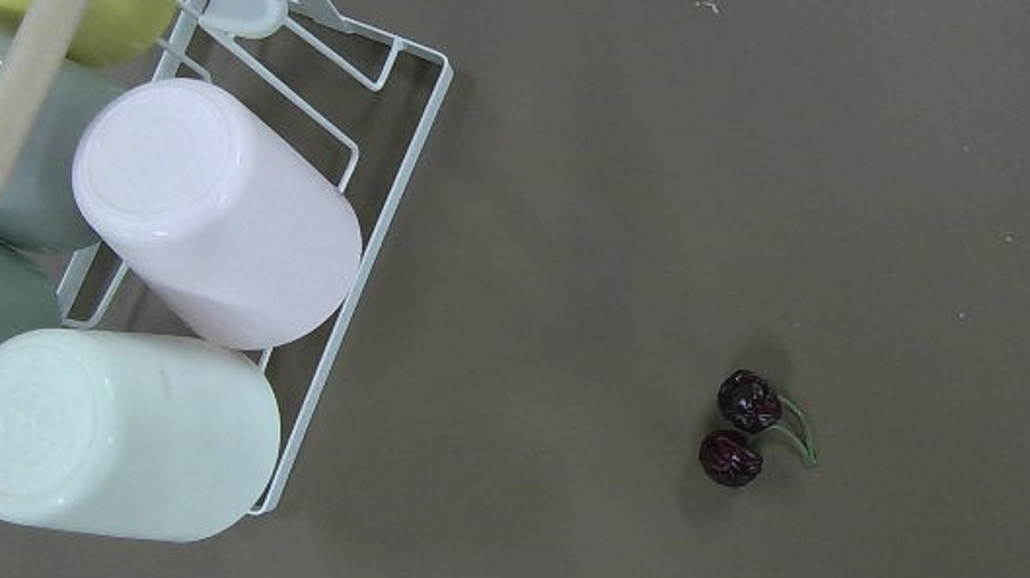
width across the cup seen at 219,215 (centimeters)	6.1
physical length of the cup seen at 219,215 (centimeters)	9.8
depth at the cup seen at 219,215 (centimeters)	26.7
